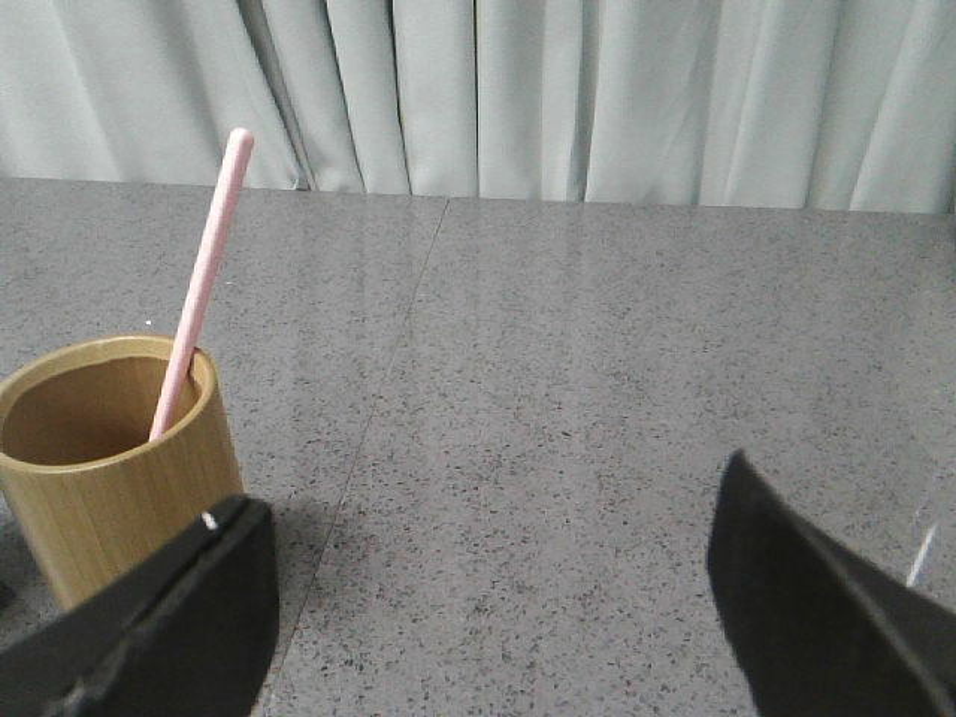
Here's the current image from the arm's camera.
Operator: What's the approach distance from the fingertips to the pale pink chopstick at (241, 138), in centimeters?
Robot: Estimated 17.7 cm.
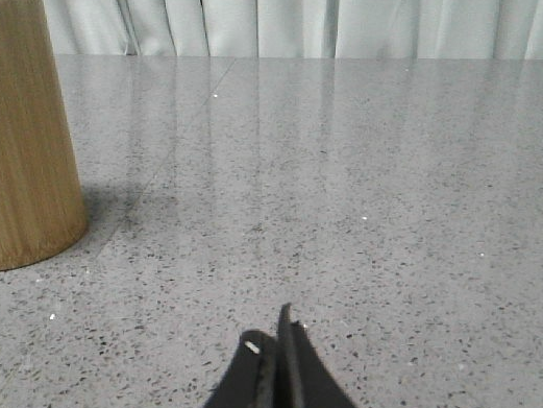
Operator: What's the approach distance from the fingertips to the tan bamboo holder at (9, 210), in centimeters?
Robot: Estimated 14.5 cm.
